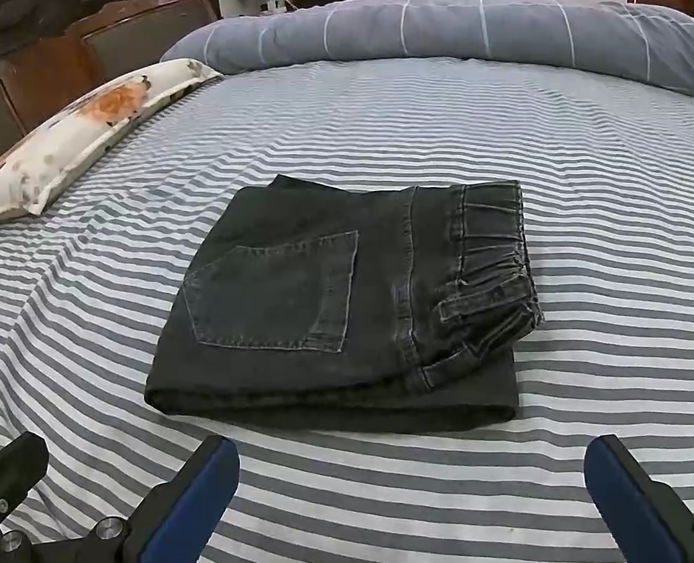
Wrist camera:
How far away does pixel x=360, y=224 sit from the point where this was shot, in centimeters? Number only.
36.1
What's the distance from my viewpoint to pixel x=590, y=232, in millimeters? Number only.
331
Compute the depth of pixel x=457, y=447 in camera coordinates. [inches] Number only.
8.4
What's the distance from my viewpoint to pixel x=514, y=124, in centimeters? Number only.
51.9
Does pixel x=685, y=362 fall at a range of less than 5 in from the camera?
no
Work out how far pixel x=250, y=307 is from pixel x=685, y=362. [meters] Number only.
0.328
